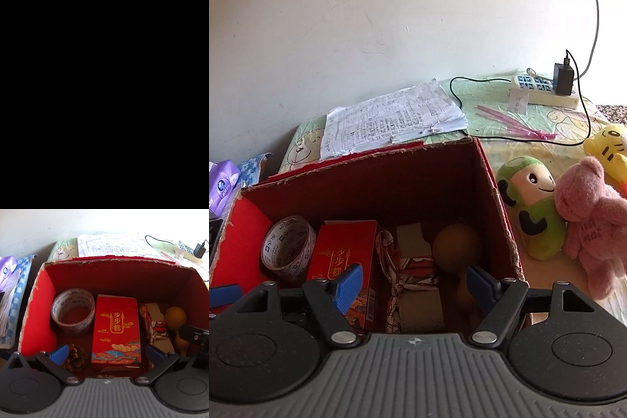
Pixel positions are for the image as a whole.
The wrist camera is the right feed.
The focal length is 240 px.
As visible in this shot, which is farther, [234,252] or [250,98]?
[250,98]

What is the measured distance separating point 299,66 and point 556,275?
670 mm

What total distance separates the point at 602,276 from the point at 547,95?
40.4 cm

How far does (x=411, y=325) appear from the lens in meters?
0.219

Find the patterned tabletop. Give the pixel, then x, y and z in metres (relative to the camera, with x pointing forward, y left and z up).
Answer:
(537,129), at (0.407, -0.233, 0.155)

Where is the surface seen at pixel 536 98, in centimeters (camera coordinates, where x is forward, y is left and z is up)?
(44.3, -26.2, 24.4)

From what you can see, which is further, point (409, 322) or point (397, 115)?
point (397, 115)

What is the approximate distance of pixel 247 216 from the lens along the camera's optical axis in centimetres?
25.4

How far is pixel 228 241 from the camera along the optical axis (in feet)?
0.700

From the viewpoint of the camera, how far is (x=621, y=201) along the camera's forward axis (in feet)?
0.555

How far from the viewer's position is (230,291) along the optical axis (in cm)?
16.1

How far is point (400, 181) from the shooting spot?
260 mm

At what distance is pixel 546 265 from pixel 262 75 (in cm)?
72.2

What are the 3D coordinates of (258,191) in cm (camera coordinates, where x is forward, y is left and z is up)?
(24.8, 19.6, 2.2)

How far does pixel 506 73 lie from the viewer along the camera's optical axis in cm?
55.9

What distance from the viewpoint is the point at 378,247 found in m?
0.252

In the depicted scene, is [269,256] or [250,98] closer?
[269,256]

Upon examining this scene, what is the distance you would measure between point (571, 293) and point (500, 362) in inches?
2.07
